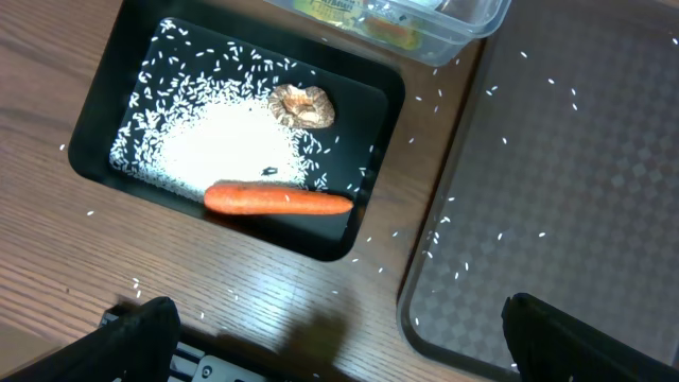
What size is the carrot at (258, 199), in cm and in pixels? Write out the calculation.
True size ≈ 13.7 cm
Edges: (204, 199), (350, 200)
Size in pixels = √((350 - 204)² + (200 - 199)²) = 146 px
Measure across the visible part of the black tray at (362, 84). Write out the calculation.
True size ≈ 28.3 cm
Edges: (96, 73), (376, 172)
Size in pixels = √((376 - 96)² + (172 - 73)²) = 297 px
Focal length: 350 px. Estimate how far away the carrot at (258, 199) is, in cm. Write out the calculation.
Distance from the camera = focal length · true size / size in pixels = 350 · 13.7 / 146 = 32.8 cm
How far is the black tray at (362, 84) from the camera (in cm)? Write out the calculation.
Distance from the camera = focal length · true size / size in pixels = 350 · 28.3 / 297 = 33.4 cm
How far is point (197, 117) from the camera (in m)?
0.346
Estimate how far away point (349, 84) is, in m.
0.349
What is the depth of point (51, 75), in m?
0.347
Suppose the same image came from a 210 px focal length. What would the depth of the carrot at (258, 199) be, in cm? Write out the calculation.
Distance from the camera = focal length · true size / size in pixels = 210 · 13.7 / 146 = 19.7 cm
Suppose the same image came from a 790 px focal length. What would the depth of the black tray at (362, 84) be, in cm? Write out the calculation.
Distance from the camera = focal length · true size / size in pixels = 790 · 28.3 / 297 = 75.3 cm
